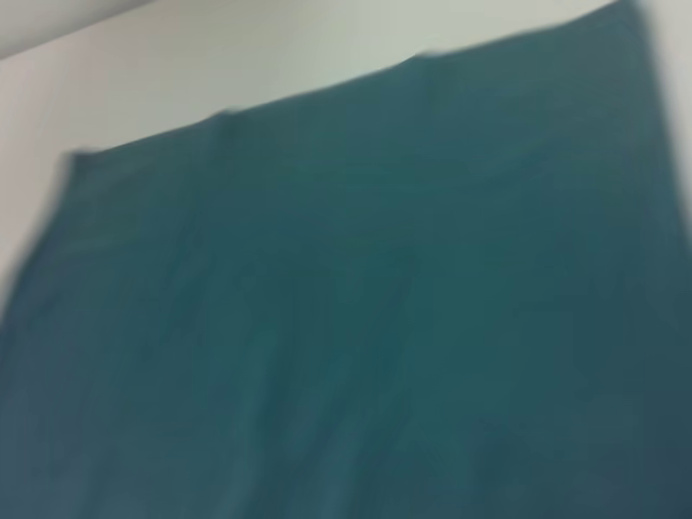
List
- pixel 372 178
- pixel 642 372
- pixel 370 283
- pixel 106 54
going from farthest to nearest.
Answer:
1. pixel 106 54
2. pixel 372 178
3. pixel 370 283
4. pixel 642 372

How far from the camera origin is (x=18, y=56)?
2.903 ft

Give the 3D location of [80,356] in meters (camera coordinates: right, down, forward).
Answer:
(-0.189, 0.065, 0.460)

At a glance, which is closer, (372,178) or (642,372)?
(642,372)

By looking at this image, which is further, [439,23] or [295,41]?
[295,41]

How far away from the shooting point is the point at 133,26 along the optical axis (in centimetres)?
79.6

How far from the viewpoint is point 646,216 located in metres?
0.347

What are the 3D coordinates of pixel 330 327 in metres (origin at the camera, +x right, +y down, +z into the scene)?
(-0.013, 0.038, 0.385)

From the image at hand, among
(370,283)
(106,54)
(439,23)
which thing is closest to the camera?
(370,283)

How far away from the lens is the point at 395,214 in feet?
1.389

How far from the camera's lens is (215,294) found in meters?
0.444

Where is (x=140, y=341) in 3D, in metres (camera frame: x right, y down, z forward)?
(-0.144, 0.053, 0.446)

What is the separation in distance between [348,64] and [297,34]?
9.8cm

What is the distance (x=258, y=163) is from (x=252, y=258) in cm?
10.4

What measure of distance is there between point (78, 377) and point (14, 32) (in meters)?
0.616

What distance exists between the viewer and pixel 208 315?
43.4cm

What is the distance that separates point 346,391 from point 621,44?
0.982ft

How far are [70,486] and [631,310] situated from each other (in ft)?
1.075

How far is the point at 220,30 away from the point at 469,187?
41.0cm

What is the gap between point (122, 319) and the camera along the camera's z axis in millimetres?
467

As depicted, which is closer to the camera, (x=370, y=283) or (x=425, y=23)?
(x=370, y=283)

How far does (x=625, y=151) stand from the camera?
0.383 metres

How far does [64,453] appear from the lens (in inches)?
16.11
